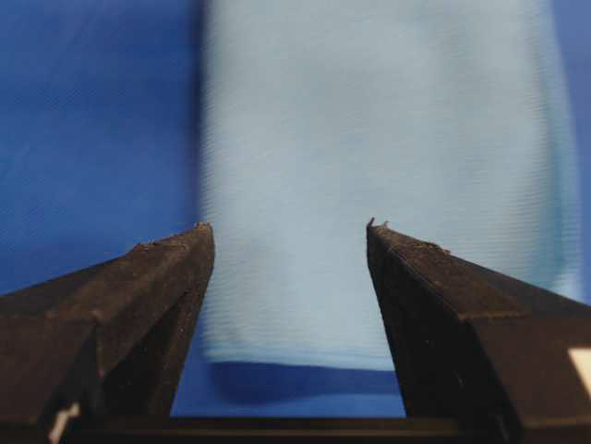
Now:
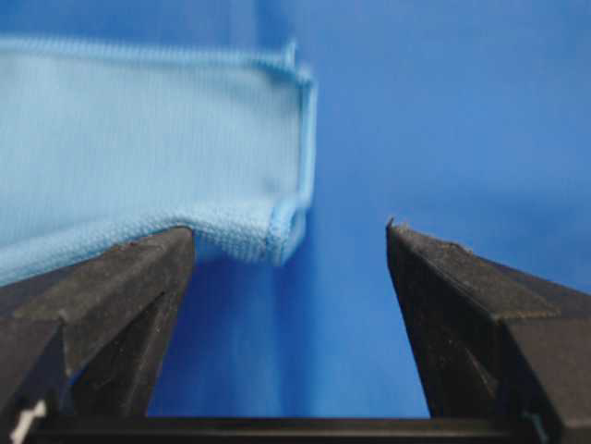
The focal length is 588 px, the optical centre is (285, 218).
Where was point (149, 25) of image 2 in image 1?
out of view
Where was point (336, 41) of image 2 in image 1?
out of view
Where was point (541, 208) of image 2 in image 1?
out of view
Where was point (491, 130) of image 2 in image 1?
out of view
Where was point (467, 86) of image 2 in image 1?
out of view
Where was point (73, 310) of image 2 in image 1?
on the gripper
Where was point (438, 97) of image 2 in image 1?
out of view
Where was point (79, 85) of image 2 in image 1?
out of view
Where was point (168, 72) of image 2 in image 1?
out of view
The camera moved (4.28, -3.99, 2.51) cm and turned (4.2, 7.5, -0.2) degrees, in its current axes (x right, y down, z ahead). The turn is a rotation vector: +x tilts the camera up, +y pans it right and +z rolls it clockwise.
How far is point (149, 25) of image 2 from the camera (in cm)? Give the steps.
Same point in image 1: out of view, so can't triangulate
Estimated depth ≈ 26.6 cm
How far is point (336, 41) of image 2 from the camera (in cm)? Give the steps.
Same point in image 1: out of view, so can't triangulate
Estimated depth ≈ 27.8 cm
